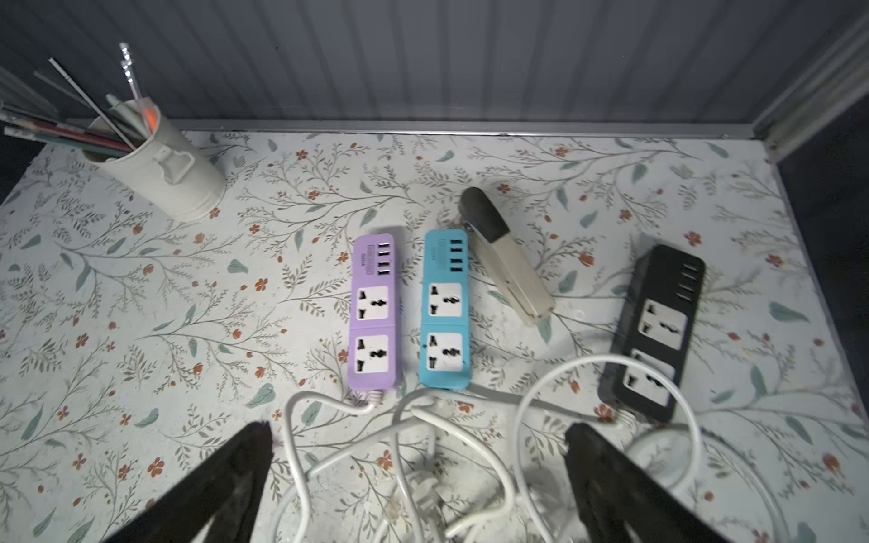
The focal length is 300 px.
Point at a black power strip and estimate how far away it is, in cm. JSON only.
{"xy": [658, 329], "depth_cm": 28.2}
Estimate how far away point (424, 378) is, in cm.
29.1
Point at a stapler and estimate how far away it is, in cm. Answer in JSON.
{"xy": [506, 264], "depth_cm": 30.8}
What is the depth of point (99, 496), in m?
0.312
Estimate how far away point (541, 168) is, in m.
0.396
